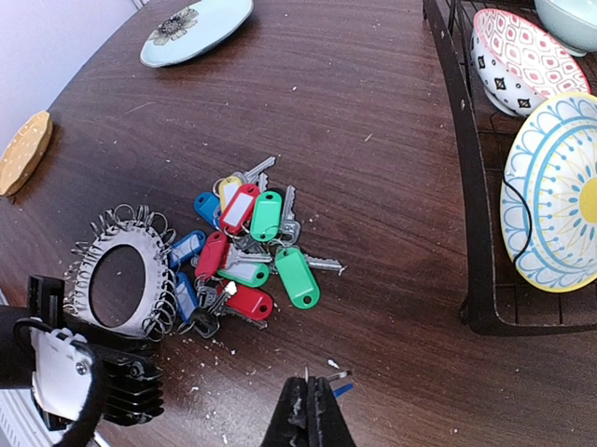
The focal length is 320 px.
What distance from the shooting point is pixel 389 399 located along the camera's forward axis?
0.186m

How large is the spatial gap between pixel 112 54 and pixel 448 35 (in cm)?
62.5

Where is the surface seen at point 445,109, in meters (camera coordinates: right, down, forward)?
(0.137, -0.107, 0.271)

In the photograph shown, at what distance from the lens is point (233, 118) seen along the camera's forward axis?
0.324 m

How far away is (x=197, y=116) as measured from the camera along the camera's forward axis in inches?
13.48

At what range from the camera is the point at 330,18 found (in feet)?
1.224

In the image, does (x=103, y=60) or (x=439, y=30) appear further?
(x=103, y=60)

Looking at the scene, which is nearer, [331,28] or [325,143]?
[325,143]

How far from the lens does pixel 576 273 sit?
137 mm

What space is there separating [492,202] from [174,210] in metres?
0.284

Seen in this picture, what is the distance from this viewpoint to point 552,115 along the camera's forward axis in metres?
0.158

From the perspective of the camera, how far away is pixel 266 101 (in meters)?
0.325

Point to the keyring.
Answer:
(82, 279)

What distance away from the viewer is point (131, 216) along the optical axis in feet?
0.998

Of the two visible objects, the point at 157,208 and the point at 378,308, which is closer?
the point at 378,308

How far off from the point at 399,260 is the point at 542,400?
0.157 meters

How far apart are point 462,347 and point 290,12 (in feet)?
1.542

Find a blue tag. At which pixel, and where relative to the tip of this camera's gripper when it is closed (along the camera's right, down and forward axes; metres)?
[342, 389], offset (0.026, 0.060, 0.102)

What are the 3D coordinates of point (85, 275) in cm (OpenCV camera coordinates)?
(-23.7, 5.9, 28.7)

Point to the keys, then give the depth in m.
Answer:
[247, 256], 0.250 m
